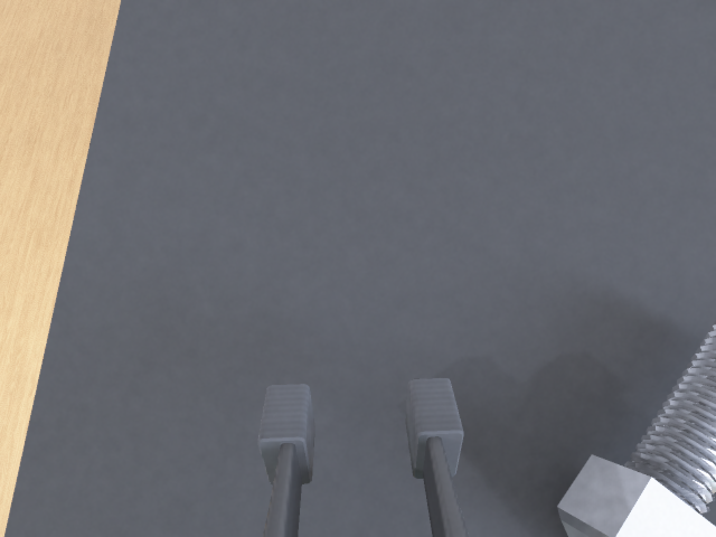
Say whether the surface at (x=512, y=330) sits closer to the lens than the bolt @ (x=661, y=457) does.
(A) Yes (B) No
B
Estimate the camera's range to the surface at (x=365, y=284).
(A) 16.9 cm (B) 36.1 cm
A
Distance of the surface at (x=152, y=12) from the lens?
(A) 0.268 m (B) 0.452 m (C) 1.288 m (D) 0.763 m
A
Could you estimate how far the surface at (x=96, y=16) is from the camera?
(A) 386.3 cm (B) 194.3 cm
B
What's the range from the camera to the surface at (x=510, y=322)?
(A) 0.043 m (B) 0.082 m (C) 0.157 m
C
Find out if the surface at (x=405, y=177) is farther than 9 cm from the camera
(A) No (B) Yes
B
